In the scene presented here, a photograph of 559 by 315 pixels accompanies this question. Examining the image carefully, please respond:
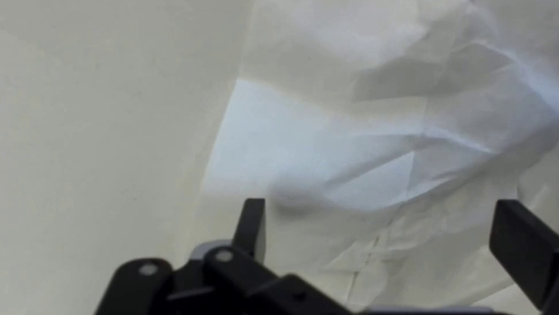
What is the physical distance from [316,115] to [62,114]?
0.351ft

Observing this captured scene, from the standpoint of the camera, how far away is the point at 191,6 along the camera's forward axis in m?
0.169

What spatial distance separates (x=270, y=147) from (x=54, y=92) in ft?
0.300

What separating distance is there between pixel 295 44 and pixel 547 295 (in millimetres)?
128

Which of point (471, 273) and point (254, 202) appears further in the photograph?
point (471, 273)

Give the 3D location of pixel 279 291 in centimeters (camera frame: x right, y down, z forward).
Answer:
(0.0, 2.9, 9.2)

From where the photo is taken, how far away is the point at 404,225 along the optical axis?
21.2cm

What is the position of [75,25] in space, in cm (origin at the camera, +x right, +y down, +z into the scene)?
(-7.9, -5.1, 16.8)

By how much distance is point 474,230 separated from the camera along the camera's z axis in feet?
0.718

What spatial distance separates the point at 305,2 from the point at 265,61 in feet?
0.094

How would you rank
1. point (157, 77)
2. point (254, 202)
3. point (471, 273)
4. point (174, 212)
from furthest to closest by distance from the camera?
point (471, 273) > point (174, 212) > point (157, 77) > point (254, 202)

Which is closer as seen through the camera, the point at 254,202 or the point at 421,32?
the point at 254,202

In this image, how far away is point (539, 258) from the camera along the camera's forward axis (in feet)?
0.412

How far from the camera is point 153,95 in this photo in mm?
181

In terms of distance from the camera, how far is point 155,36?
0.565 feet

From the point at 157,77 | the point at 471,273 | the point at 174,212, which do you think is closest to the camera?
the point at 157,77

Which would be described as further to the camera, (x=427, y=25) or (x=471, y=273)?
(x=471, y=273)

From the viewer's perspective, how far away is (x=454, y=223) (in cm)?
21.5

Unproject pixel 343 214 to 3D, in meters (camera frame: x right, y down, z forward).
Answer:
(0.032, 0.028, 0.207)

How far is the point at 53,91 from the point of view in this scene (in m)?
0.176

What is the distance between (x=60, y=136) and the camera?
7.22 inches

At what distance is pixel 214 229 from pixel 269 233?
0.026m

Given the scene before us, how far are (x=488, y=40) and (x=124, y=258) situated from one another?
19.8cm
